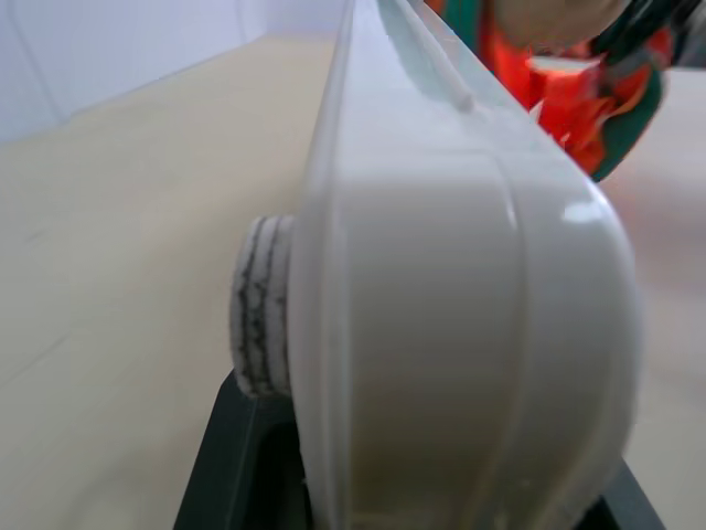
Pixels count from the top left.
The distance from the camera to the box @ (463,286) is 5.5 centimeters.
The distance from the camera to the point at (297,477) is 6.6 centimeters.
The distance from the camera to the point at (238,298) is 6.2 centimeters.
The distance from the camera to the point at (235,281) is 6.1 centimeters.
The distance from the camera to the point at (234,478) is 6.1 centimeters.
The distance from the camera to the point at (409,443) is 6.1 centimeters.
